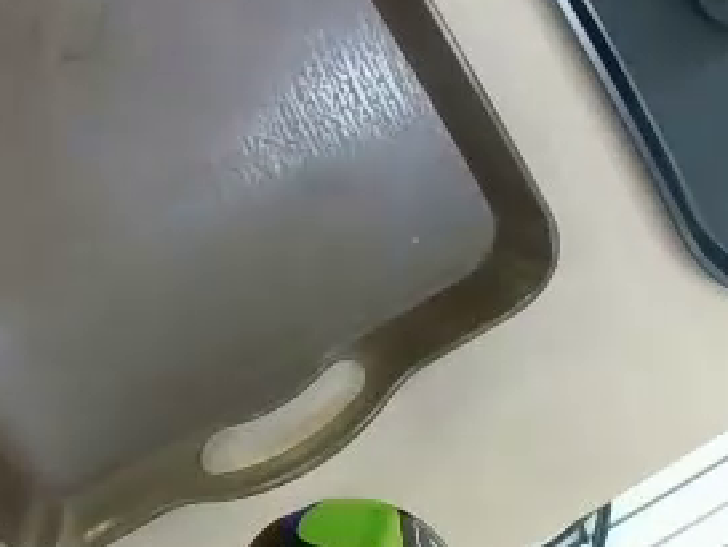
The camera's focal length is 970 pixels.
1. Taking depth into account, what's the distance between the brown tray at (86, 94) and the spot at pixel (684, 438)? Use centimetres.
31.5 cm.
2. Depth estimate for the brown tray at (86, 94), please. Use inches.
15.8 in.
